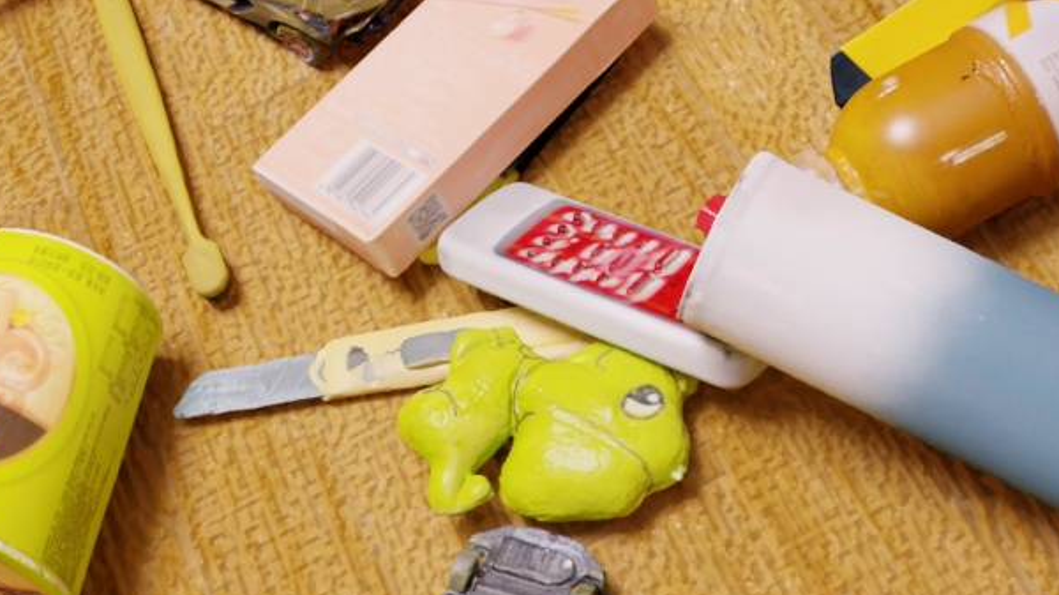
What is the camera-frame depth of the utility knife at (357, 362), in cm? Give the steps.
Edges: (175, 413), (591, 338)
Physical size parallel to the image plane ~ 16.0 cm
Apparent size = sqrt((591 - 175)**2 + (413 - 338)**2) = 423 px
Focal length ~ 1620 px
Distance = focal length * physical size / apparent size = 1620 * 16.0 / 423 = 61.3 cm
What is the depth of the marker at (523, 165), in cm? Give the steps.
Edges: (606, 70), (424, 263)
Physical size parallel to the image plane ~ 10.7 cm
Apparent size = sqrt((606 - 424)**2 + (263 - 70)**2) = 265 px
Distance = focal length * physical size / apparent size = 1620 * 10.7 / 265 = 65.4 cm
